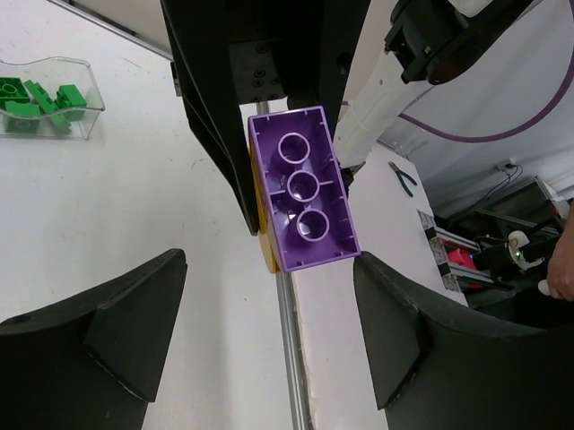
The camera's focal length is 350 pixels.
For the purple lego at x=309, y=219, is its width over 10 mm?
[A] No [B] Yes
[B]
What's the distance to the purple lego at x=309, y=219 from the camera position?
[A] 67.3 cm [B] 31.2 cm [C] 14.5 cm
[C]
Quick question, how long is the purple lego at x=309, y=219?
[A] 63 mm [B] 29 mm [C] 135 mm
[A]
